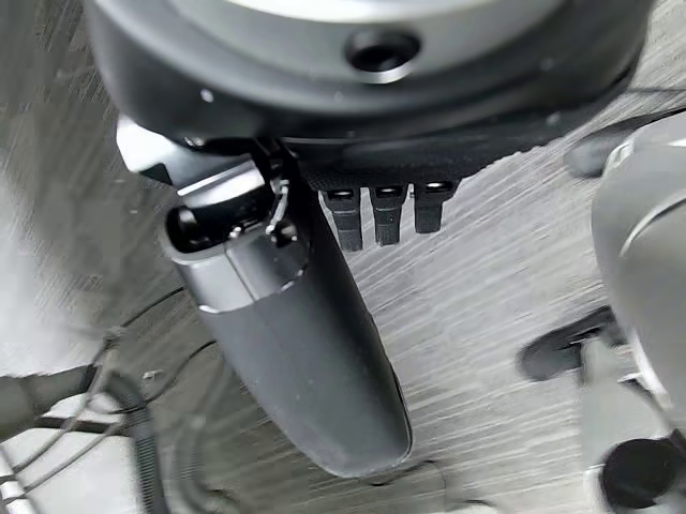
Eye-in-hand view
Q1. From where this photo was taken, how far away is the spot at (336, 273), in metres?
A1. 0.077 metres

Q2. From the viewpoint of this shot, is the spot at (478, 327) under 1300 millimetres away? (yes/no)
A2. Yes

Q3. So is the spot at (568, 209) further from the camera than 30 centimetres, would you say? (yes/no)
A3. Yes

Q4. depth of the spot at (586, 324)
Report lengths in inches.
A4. 19.7 inches

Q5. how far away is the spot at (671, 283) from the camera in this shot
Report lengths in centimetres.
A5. 17.9 centimetres

